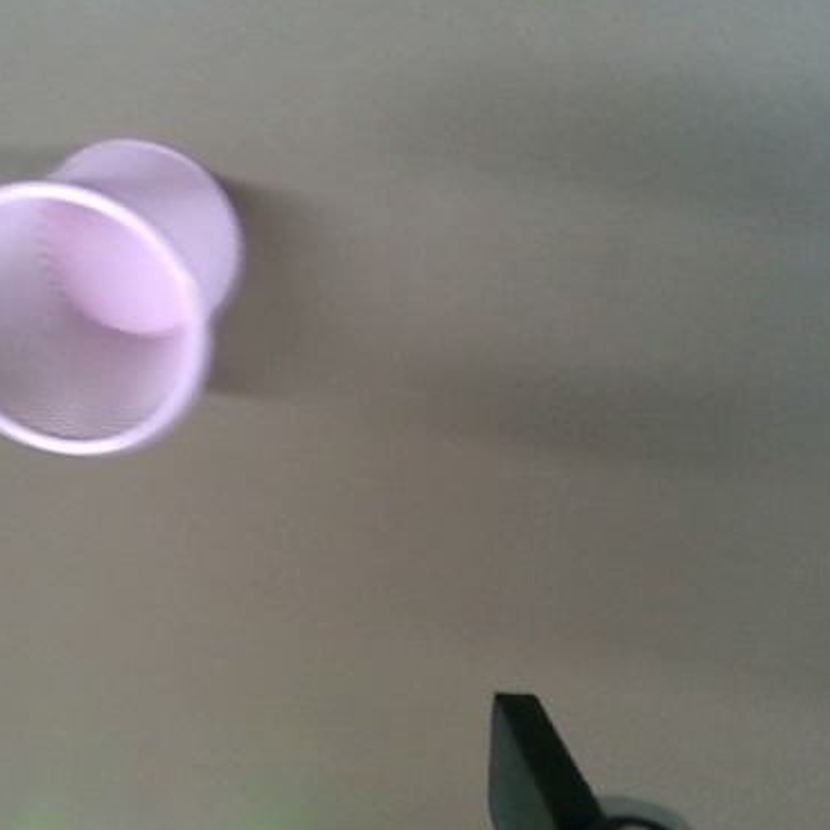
gripper-frame offset to the pink cup? Use cm.
7.8 cm left / 9.7 cm up / 20.5 cm forward
